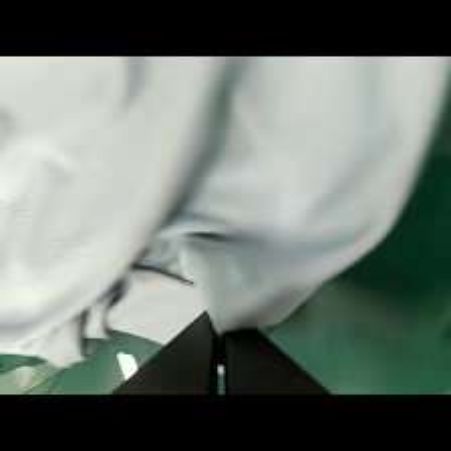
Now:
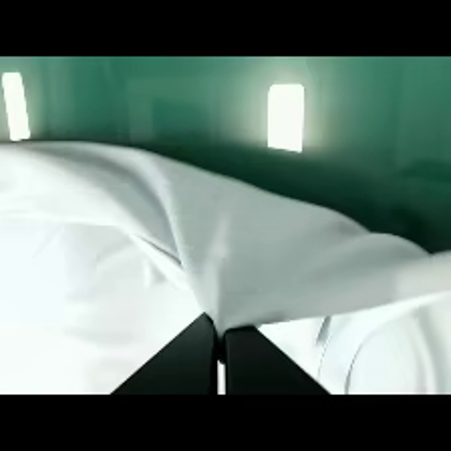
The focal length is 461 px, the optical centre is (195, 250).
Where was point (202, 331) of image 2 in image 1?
on the gripper
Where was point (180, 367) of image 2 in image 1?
on the gripper
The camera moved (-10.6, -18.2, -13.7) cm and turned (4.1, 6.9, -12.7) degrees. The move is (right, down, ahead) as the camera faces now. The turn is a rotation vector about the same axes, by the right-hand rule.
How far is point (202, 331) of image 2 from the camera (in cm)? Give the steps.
Match in image 1: it moves with the camera, so can't triangulate
Depth ≈ 14.1 cm
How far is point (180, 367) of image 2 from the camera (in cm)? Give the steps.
Match in image 1: it moves with the camera, so can't triangulate
Depth ≈ 11.5 cm
